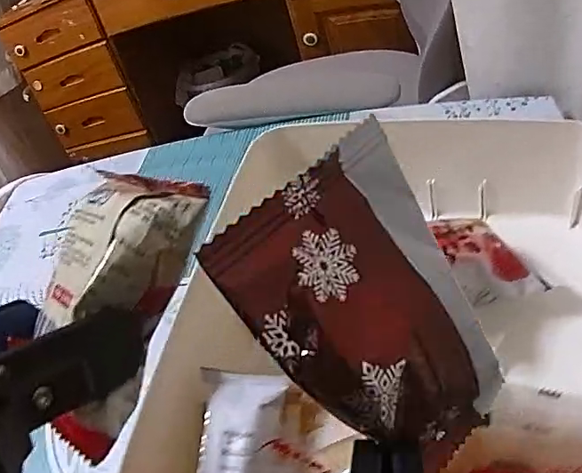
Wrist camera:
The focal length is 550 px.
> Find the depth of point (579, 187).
The camera is 34.6 cm from point (579, 187).
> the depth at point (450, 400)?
About 11.9 cm from the camera.
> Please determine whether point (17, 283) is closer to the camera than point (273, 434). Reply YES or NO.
NO
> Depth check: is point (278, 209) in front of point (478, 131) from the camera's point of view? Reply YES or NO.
YES
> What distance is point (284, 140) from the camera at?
Estimated at 39.7 cm.
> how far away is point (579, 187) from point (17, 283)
About 52.5 cm.
